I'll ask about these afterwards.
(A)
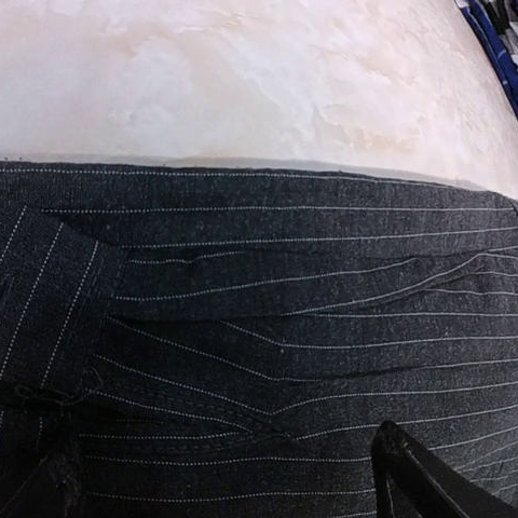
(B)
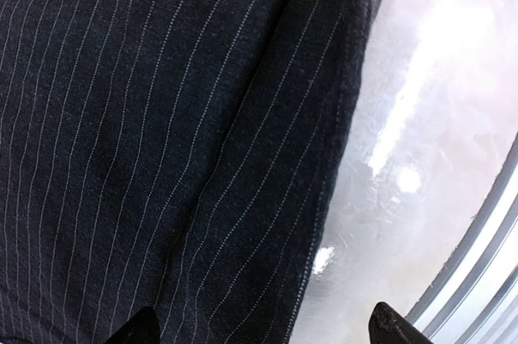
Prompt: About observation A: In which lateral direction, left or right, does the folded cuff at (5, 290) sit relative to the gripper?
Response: Left, that's it.

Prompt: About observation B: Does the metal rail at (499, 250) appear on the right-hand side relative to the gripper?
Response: Yes

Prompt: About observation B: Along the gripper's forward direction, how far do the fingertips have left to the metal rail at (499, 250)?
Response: 27 mm.

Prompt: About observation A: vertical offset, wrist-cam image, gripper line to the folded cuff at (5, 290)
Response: Just 38 mm up.

